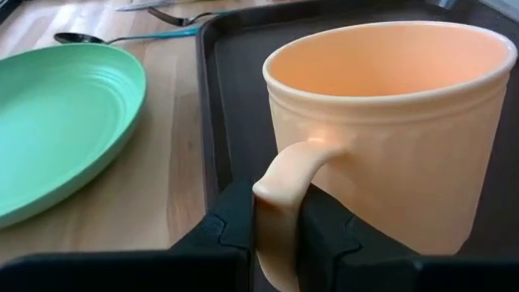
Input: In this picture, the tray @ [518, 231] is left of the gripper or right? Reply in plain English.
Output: With respect to the fingers, the tray @ [518, 231] is located on the right.
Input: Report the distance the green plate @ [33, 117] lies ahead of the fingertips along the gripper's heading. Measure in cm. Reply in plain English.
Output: The approach depth from the fingertips to the green plate @ [33, 117] is about 23.4 cm.
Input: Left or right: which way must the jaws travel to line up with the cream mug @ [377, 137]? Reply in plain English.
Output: To bring the tool in line with the cream mug @ [377, 137], nudge it right.
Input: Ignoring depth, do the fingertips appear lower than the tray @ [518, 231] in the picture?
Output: No.
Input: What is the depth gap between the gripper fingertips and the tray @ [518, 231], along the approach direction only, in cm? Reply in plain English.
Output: Along the gripper's pointing direction, the tray @ [518, 231] lies ahead of the fingertips by 7.9 cm.
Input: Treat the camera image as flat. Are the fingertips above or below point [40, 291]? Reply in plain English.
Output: In the camera image, the fingertips are above point [40, 291].
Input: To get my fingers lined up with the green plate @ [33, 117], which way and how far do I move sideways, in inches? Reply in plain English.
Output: Lining my fingers up with the green plate @ [33, 117] takes a sideways move of 9.6 in left.
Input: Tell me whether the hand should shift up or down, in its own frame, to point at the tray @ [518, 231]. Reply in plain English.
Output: In the end effector's frame, pointing straight at the tray @ [518, 231] requires the gripper to move down.
